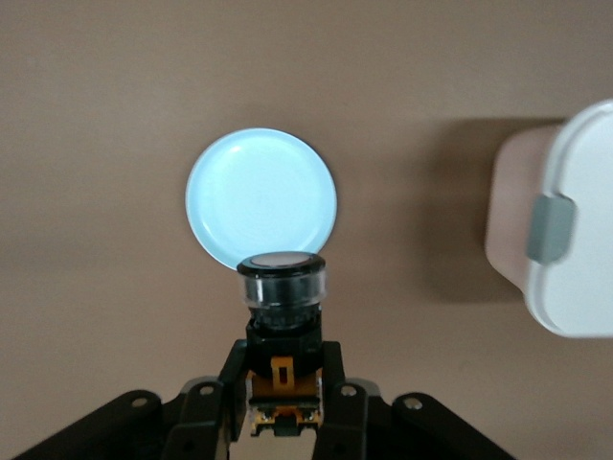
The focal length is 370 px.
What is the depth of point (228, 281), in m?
0.51
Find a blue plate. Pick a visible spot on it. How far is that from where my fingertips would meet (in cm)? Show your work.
Where the fingertips would meet: pixel (286, 374), depth ≈ 16.4 cm
Blue plate: pixel (261, 195), depth ≈ 47.5 cm
Forward = object depth − fingertip depth = 47.5 − 16.4 = 31.1 cm
Right of the fingertips ≈ -5.2 cm
Down from the fingertips ≈ -11.1 cm
Distance = √(forward² + right² + down²) = √(31.1² + (-5.2)² + (-11.1)²) = 33.4 cm
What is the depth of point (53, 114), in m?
0.44
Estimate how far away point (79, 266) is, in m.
0.49
